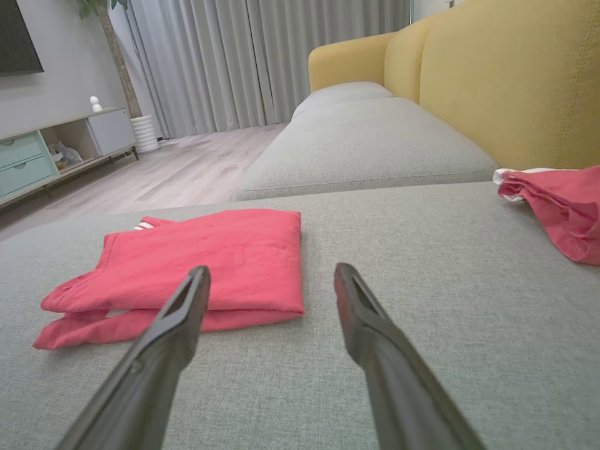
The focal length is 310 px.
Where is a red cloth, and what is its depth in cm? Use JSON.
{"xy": [244, 241], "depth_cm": 26.8}
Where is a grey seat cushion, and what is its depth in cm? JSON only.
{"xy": [535, 329], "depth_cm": 19.0}
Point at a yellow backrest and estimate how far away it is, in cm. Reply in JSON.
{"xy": [544, 75], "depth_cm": 47.7}
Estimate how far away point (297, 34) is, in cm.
308.3
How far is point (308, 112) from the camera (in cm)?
131.4
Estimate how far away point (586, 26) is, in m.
0.401
